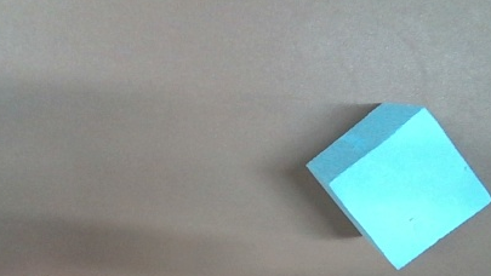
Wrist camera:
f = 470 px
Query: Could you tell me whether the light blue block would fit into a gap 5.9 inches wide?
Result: Yes.
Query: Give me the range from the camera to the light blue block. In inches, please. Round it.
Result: The camera is 9 inches from the light blue block.
